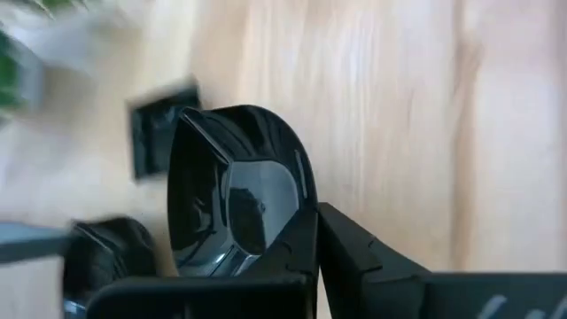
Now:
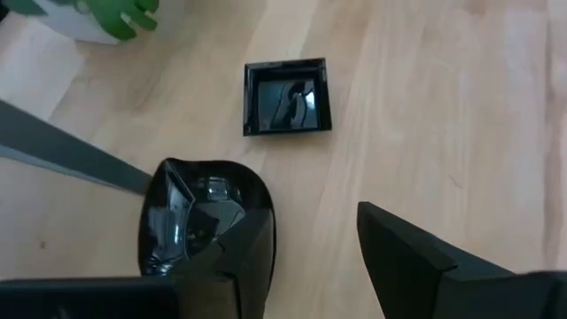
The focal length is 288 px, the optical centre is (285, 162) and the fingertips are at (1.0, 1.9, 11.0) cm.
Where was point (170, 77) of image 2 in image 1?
[79, 129]
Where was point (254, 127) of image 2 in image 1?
[151, 165]
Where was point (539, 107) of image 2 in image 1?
[445, 71]
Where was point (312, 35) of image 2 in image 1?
[195, 41]
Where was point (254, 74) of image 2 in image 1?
[140, 114]
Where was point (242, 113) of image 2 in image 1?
[131, 159]
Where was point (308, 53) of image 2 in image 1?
[194, 65]
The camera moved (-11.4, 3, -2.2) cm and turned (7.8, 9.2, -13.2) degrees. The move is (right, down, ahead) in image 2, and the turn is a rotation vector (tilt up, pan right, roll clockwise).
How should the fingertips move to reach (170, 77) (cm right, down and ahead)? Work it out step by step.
Match in image 1: (79, 129)
Lens distortion: small
With the camera's turn undone = (79, 129) rotated by (-7.8, -9.2, 13.2) degrees = (16, 109)
Disparity in x = 16 − 170 = -154 px
Pixels from centre = 16 − 285 = -269 px
Depth = (focal length × move right − pixels from centre × move ahead) ÷ disparity = (288 × (-11.4) − (-269) × (-2.2)) ÷ (-154) = (-3283.2 − 591.8) ÷ (-154) = -3875 ÷ (-154) = 25.2 cm
Right of the camera = (x − centre x) × depth ÷ focal length = (170 − 285) × 25.2 ÷ 288 = -10.1 cm
Down from the camera = (y − centre y) × depth ÷ focal length = (77 − 162) × 25.2 ÷ 288 = -7.4 cm
Offset = (right, down, depth) − fingertips = (-10.1, -7.4, 25.2) − (1.0, 1.9, 11.0) = (-11.1, -9.3, 14.2) cm
Between the fingers? no
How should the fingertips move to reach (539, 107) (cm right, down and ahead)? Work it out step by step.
Match in image 1: (445, 71)
Lens distortion: small
With the camera's turn undone = (445, 71) rotated by (-7.8, -9.2, 13.2) degrees = (397, 147)
Disparity in x = 397 − 539 = -142 px
Pixels from centre = 397 − 285 = 112 px
Depth = (focal length × move right − pixels from centre × move ahead) ÷ disparity = (288 × (-11.4) − 112 × (-2.2)) ÷ (-142) = (-3283.2 − (-246.4)) ÷ (-142) = -3036.8 ÷ (-142) = 21.4 cm
Right of the camera ≈ 19.1 cm
Down from the camera ≈ -4.1 cm
Offset = (right, down, depth) − fingertips = (19.1, -4.1, 21.4) − (1.0, 1.9, 11.0) = (18.1, -6.0, 10.4) cm
Between the fingers? no
